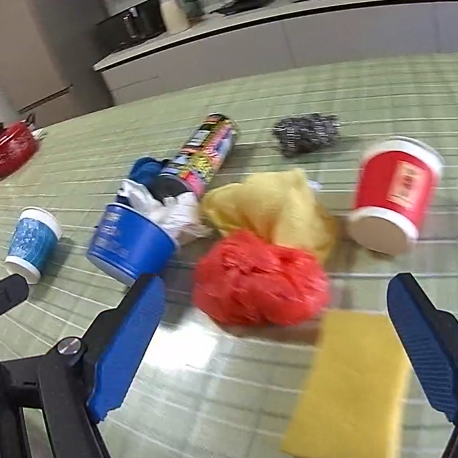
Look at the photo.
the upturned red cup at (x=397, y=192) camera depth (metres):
0.25
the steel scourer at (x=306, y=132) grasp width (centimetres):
5
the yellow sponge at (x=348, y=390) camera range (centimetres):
18
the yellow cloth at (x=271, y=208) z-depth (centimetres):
28
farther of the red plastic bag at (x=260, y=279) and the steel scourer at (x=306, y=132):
steel scourer
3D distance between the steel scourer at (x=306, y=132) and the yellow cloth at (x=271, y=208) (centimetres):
14
